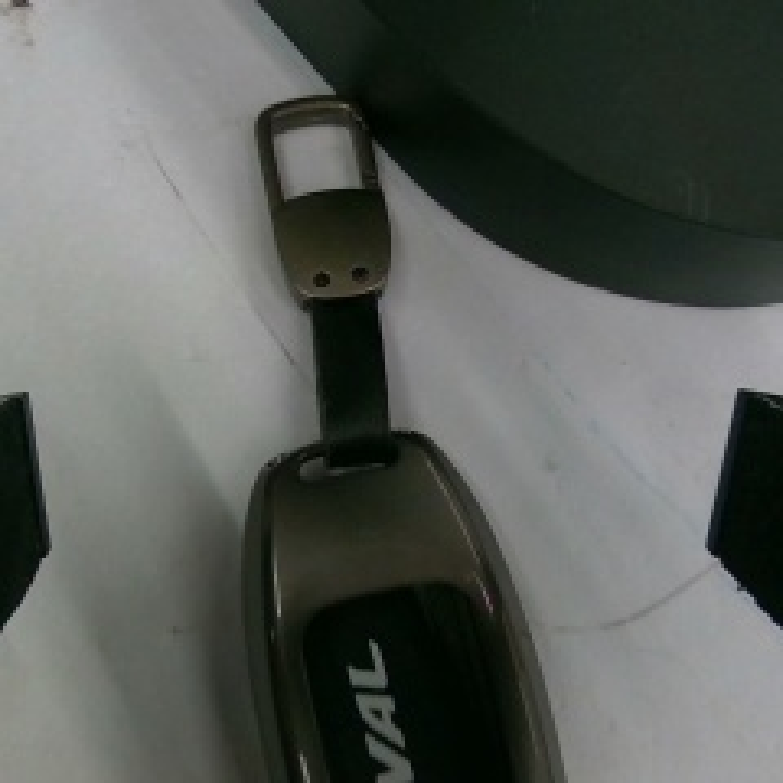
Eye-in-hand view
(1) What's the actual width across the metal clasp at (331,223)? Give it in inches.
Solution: 0.8 in
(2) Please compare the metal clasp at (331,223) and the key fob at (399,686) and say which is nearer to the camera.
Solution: the key fob
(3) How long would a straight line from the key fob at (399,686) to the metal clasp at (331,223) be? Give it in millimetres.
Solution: 76 mm
